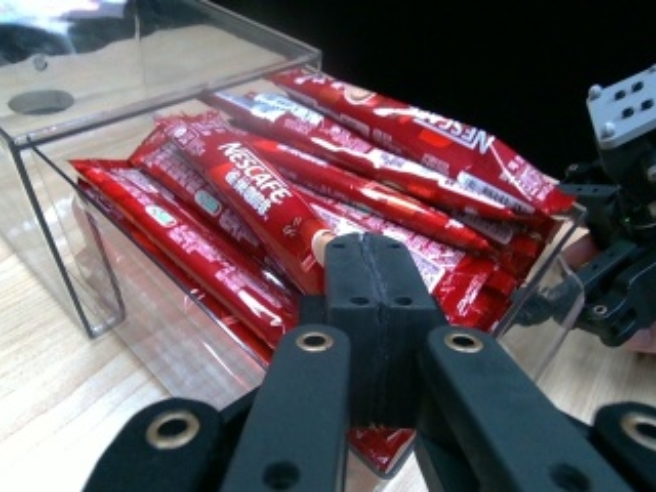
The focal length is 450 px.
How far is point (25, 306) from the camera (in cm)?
22.9
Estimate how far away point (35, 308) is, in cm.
22.8
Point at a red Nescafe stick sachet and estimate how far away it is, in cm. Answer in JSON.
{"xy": [437, 140], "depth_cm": 18.2}
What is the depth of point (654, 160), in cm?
18.7
